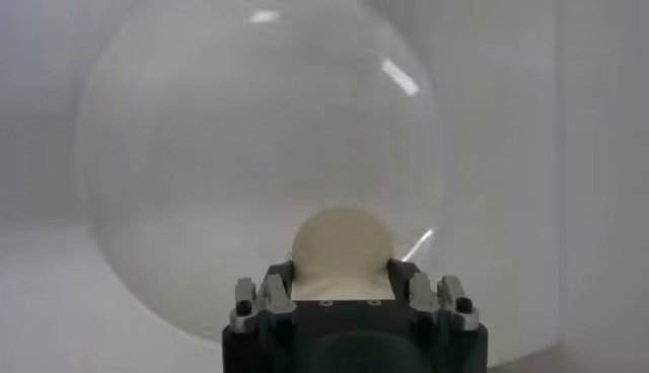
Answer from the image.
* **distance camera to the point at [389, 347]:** 5.2 inches.
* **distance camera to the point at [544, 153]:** 15.7 inches.
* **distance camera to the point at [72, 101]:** 9.9 inches.
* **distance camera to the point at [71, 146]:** 9.9 inches.
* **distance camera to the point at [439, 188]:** 13.7 inches.
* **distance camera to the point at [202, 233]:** 11.0 inches.
